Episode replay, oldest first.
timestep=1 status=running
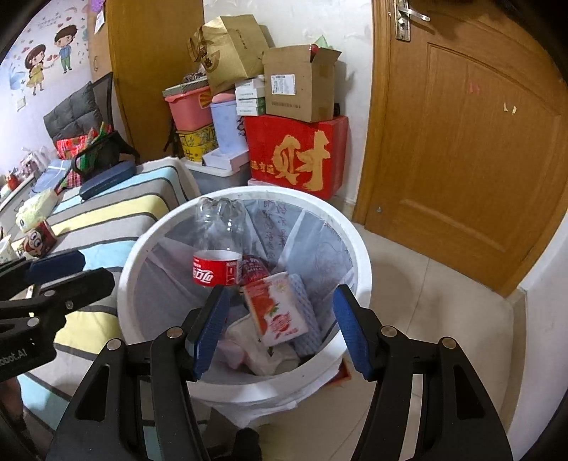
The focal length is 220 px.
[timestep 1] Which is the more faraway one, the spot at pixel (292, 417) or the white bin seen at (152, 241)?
The spot at pixel (292, 417)
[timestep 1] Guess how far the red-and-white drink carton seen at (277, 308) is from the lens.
22 cm
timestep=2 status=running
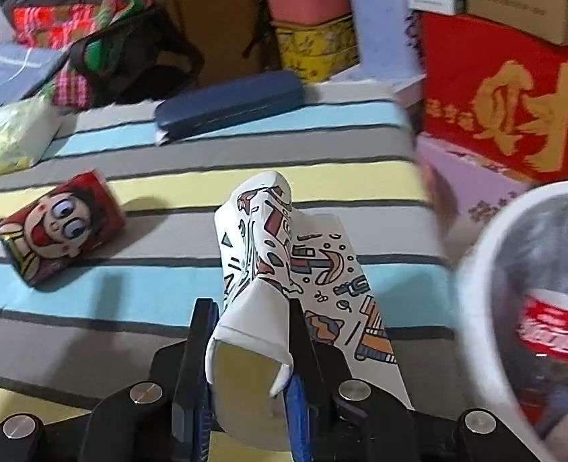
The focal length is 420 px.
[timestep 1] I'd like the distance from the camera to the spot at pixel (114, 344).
6 cm
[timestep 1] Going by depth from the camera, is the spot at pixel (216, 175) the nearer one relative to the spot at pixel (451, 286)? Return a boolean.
False
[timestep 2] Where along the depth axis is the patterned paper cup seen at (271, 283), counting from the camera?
10 cm
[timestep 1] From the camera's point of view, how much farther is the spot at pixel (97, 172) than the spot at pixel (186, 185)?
21 cm
